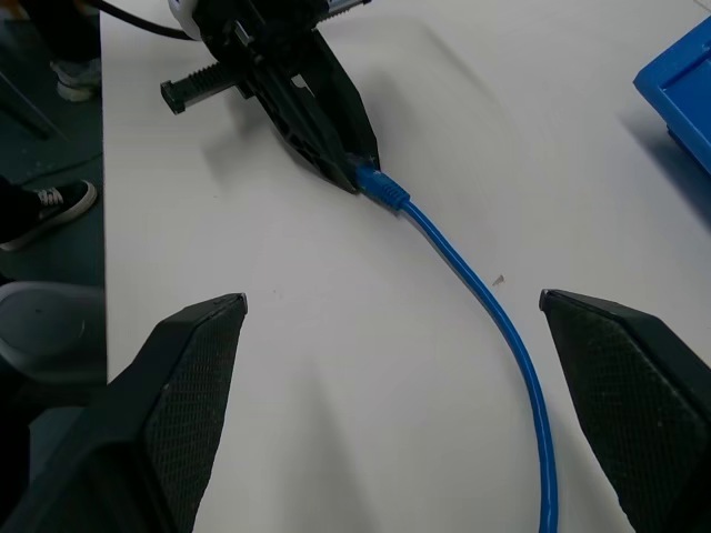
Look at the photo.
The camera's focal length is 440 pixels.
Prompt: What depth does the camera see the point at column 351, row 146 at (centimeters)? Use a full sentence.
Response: In camera coordinates, the point at column 351, row 146 has a depth of 21.7 centimetres.

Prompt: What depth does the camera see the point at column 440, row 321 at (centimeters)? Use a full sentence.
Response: In camera coordinates, the point at column 440, row 321 has a depth of 18.1 centimetres.

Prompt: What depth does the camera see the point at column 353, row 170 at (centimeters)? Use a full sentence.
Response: In camera coordinates, the point at column 353, row 170 has a depth of 21.3 centimetres.

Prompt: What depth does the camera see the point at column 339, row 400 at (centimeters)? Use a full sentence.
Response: In camera coordinates, the point at column 339, row 400 has a depth of 16.8 centimetres.

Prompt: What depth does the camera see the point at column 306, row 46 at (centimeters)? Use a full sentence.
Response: In camera coordinates, the point at column 306, row 46 has a depth of 20.6 centimetres.

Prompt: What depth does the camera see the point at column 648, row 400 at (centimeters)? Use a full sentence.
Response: In camera coordinates, the point at column 648, row 400 has a depth of 6.6 centimetres.

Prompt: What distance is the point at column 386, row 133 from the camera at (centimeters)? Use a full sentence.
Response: From where the picture was taken, the point at column 386, row 133 is about 23.8 centimetres away.

